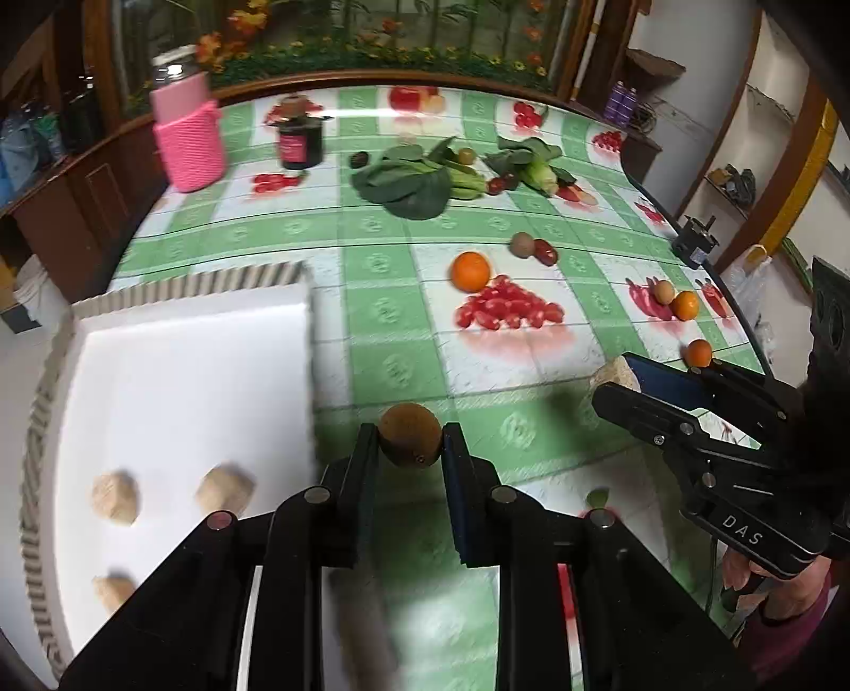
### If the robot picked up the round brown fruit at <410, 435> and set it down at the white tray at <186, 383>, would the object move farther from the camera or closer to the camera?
farther

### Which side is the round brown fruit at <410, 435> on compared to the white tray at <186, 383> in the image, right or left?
right

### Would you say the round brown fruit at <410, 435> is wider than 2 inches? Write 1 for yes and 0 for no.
0

